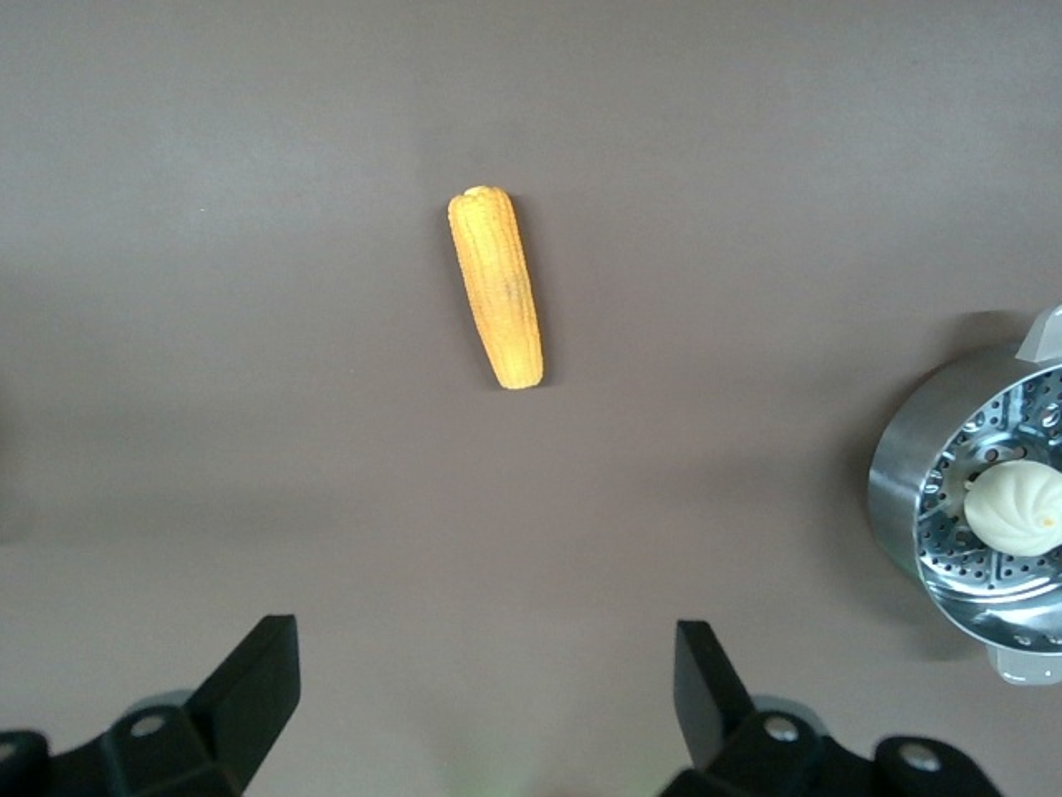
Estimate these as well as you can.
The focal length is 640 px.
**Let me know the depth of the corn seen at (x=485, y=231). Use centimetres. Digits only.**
47.0

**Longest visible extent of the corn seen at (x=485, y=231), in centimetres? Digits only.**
15.5

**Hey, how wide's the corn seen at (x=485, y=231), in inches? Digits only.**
1.8

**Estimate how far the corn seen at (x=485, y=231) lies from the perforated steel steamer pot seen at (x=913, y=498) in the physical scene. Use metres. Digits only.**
0.378

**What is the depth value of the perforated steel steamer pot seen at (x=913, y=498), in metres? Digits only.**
0.481

